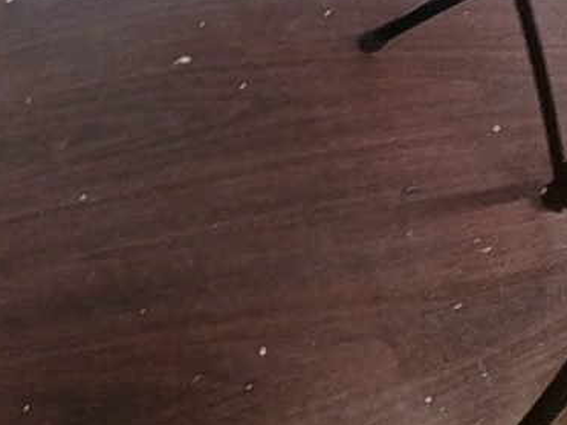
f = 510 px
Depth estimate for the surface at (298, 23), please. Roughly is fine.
0.43 meters
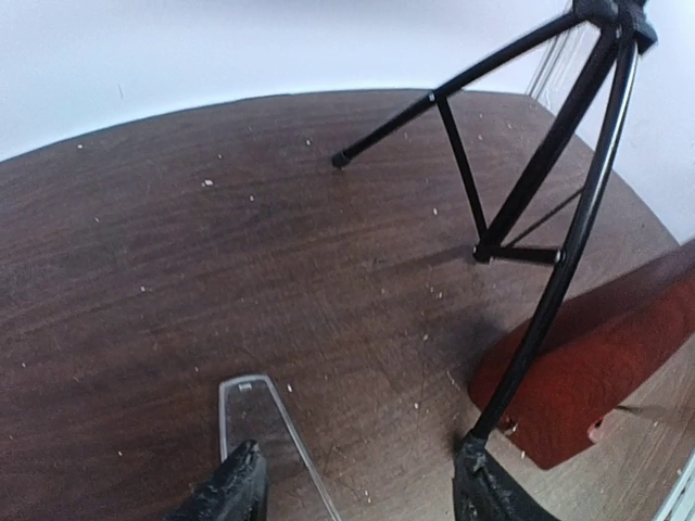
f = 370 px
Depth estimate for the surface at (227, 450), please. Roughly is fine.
0.22 meters
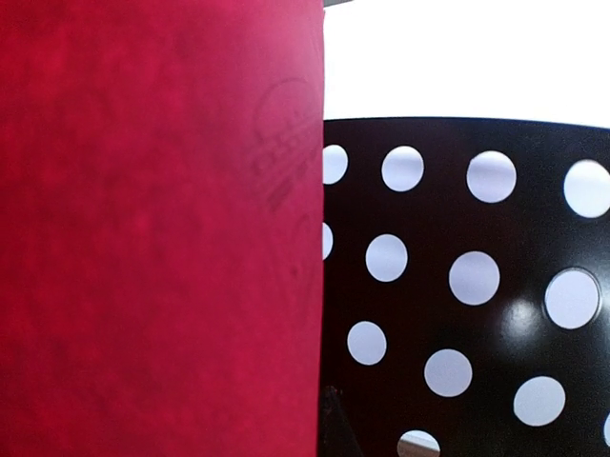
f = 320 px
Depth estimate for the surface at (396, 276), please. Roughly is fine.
0.14 meters
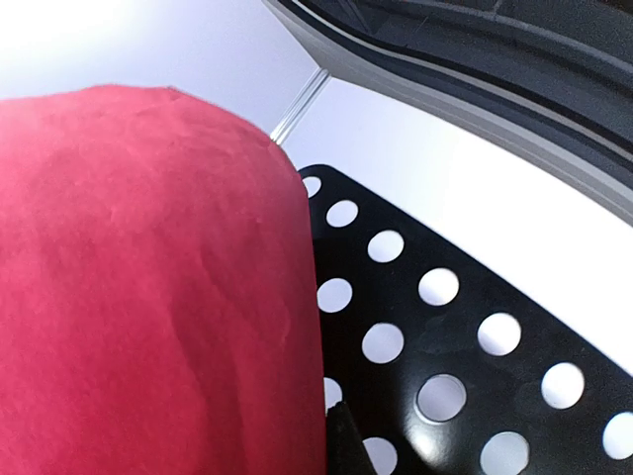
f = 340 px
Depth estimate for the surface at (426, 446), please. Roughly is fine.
0.13 meters
